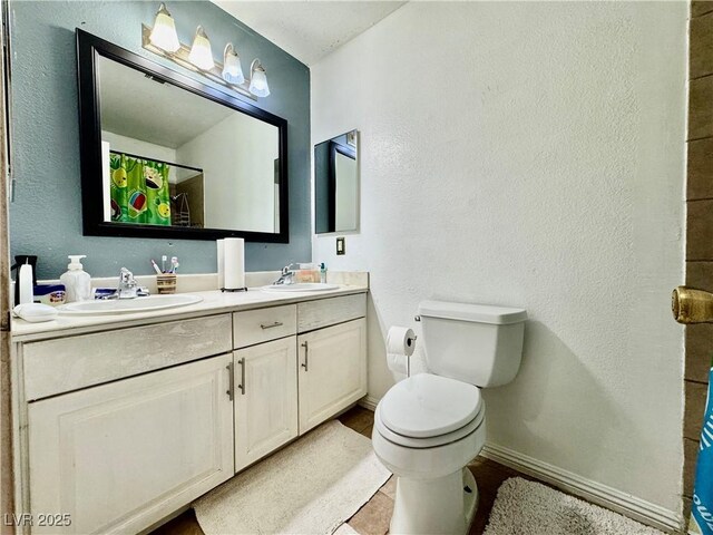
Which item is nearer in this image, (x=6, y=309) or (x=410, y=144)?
(x=6, y=309)

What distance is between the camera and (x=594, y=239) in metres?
1.15

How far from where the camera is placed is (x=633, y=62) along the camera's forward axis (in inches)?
42.1

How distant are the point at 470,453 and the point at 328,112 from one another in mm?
2059

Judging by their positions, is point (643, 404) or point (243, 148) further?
point (243, 148)

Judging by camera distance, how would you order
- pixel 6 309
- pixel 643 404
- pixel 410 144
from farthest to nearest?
pixel 410 144 > pixel 643 404 > pixel 6 309

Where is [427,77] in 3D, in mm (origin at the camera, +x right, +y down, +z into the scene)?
(370, -993, 1574)

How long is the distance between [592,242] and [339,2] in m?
1.74

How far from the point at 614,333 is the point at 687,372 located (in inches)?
8.2

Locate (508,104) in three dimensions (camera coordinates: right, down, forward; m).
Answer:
(0.67, -0.72, 1.33)

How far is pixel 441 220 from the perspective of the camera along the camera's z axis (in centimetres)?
153

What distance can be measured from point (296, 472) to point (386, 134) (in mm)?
1776

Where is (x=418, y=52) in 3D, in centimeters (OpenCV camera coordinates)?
(33, -114, 161)

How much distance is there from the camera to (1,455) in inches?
16.7

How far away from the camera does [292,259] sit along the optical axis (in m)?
2.07

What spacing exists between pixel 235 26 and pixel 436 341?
208 cm

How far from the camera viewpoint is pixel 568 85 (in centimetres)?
119

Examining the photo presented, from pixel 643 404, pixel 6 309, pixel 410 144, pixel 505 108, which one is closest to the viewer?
pixel 6 309

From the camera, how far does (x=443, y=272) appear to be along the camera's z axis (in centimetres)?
153

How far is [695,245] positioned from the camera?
38.0 inches

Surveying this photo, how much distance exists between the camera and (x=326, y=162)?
2.06 m

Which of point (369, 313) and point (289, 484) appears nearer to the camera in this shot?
point (289, 484)

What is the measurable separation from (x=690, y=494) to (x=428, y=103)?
6.07 ft
